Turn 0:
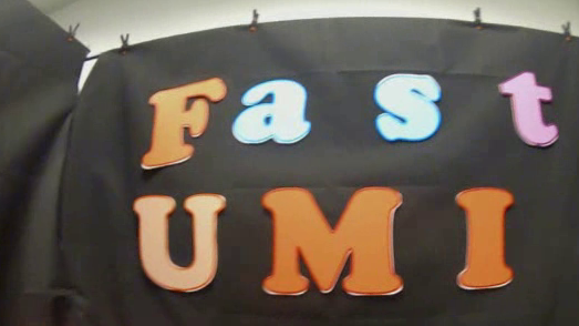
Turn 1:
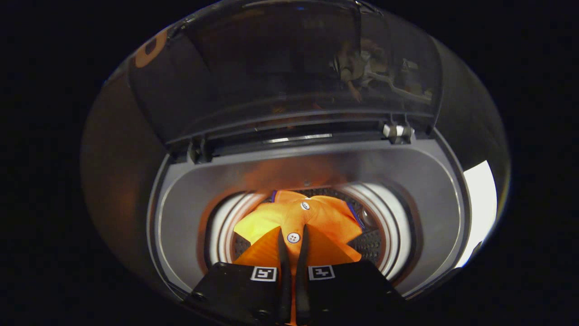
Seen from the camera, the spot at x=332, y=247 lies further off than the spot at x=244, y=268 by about 0.04 meters.
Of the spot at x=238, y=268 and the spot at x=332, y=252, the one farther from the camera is the spot at x=332, y=252.
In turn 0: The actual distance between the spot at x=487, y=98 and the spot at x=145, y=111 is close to 1.29 meters.
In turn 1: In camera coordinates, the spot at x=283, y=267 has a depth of 0.08 meters.
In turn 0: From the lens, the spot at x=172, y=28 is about 1.77 meters away.
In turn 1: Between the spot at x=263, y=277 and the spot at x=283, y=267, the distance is 0.02 meters.
